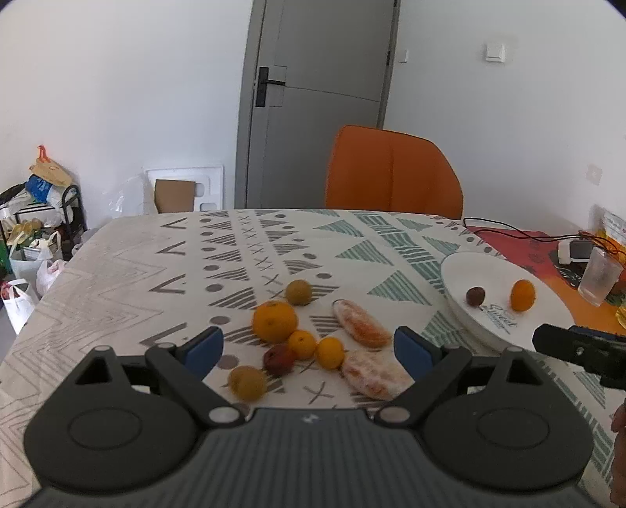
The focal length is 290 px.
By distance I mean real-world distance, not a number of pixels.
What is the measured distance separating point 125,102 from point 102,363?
1.716 metres

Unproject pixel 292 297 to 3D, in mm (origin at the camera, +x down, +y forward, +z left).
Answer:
(37, 289, 18)

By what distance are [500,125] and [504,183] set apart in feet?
0.770

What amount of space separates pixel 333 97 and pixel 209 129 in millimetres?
733

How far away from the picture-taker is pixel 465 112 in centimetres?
102.3

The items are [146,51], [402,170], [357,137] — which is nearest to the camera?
[357,137]

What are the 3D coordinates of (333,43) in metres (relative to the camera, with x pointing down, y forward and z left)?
(-1.254, 1.332, -0.135)

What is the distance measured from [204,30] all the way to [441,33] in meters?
1.238

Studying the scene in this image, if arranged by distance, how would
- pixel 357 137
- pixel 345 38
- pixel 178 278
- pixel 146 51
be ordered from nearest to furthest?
1. pixel 178 278
2. pixel 357 137
3. pixel 146 51
4. pixel 345 38

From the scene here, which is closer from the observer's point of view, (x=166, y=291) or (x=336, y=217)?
(x=166, y=291)

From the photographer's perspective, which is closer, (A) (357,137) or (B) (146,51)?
(A) (357,137)

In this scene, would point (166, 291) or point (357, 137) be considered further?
point (357, 137)

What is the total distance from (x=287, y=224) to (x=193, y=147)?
51.21 inches

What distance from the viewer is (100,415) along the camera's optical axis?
48mm

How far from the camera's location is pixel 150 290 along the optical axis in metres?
0.276

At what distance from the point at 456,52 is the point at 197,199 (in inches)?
62.75

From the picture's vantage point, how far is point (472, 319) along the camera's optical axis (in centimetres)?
24.7

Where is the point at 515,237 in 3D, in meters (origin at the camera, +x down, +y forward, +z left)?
(-0.061, 0.603, -0.518)

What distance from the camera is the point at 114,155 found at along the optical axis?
130.4 cm

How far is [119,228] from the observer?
394mm

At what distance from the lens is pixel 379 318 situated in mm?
288

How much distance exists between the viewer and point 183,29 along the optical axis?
107.3cm

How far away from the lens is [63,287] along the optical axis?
0.250 meters
